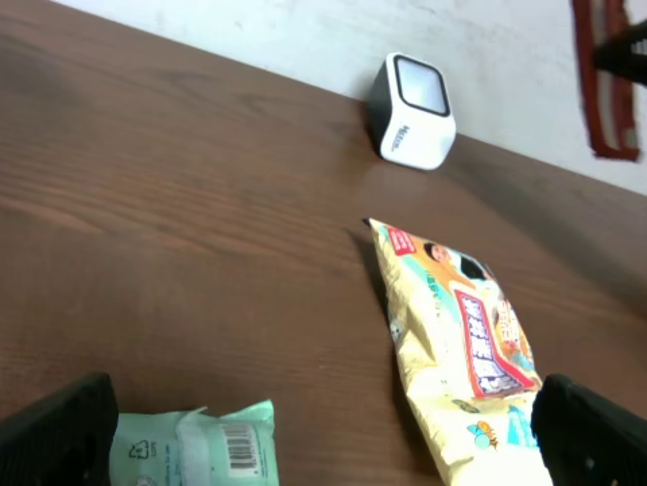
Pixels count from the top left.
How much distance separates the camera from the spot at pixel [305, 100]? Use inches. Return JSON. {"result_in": 21.2}
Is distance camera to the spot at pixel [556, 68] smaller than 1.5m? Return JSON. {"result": true}
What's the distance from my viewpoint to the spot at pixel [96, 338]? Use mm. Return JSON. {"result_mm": 235}
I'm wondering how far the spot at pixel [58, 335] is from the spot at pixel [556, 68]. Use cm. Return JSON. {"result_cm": 66.8}
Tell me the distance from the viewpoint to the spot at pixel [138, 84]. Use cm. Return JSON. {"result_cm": 42.5}
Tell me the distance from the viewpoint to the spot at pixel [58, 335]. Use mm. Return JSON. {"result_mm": 228}
